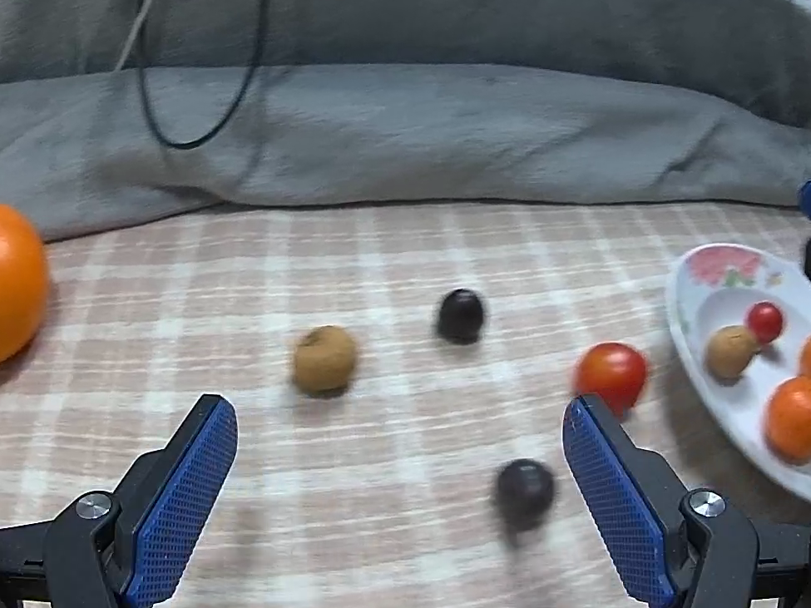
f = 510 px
Query: Depth to the white bowl at (x=712, y=291), please. I need it in cm. No need to be exact. Just the number.
Result: 25
Query: How far from the white bowl at (x=712, y=291) is the small tan fruit at (x=324, y=355) (cm)? No need to be exact. Just the number.
Result: 21
Query: Is the small tan fruit at (x=324, y=355)'s width bigger than 1 cm?
Result: yep
Query: What's the depth of the red tomato at (x=610, y=370) in this frame (cm)? No need to be exact. Just the number.
Result: 20
